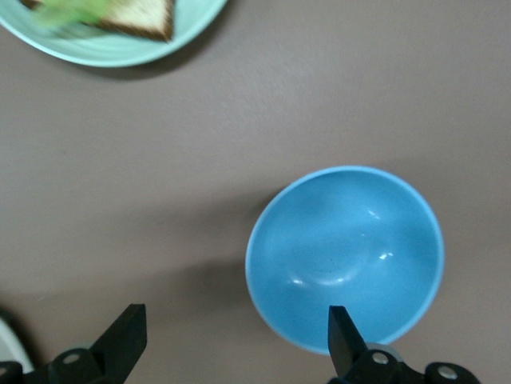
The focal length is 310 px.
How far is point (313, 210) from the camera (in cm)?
24.4
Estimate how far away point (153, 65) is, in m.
0.234
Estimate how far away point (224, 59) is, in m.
0.236
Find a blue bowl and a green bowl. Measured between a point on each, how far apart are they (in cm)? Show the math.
Blue bowl: at (348, 238), depth: about 25.4 cm
Green bowl: at (81, 44), depth: about 21.7 cm
Difference across the image: about 24.5 cm
Depth difference = 25.4 - 21.7 = 3.7 cm
Distance = sqrt(difference across the image^2 + depth difference^2) = sqrt(24.5^2 + 3.7^2) = 24.8 cm
